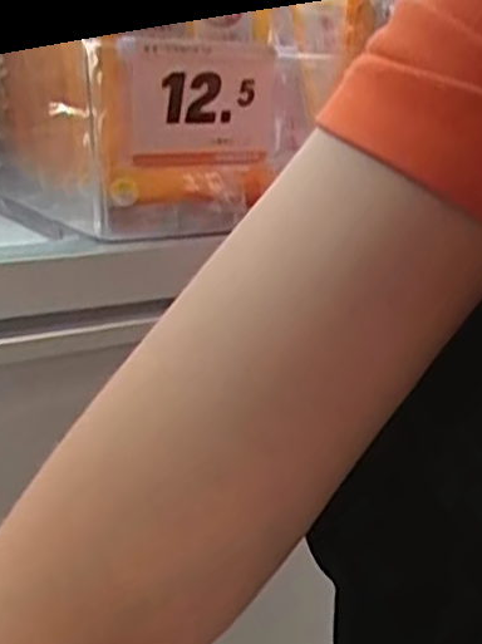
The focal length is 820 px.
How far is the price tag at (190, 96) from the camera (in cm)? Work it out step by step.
Edge pixels: (128, 102), (274, 102)
Physical span ≈ 7.6 cm
Apparent span = 274 − 128 = 146 px
Depth = focal length × physical span / apparent span = 820 × 7.6 / 146 = 42.7 cm
